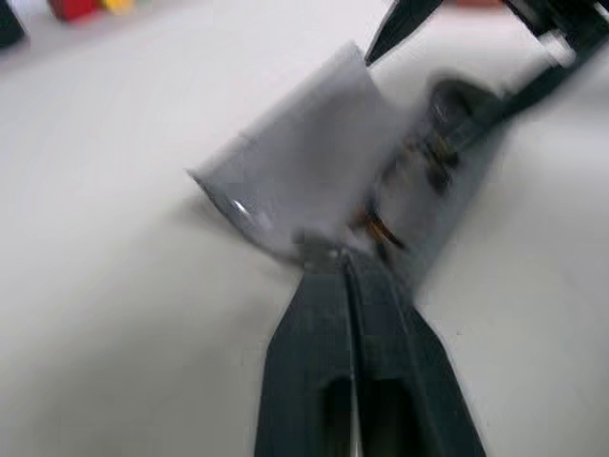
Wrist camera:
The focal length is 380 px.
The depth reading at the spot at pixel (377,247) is 17.2 centimeters.
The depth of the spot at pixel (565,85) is 15.2 centimeters.
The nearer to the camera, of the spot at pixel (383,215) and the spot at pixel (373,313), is the spot at pixel (373,313).
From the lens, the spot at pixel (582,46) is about 15.3 centimeters away.
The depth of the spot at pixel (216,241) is 18.6 centimeters.
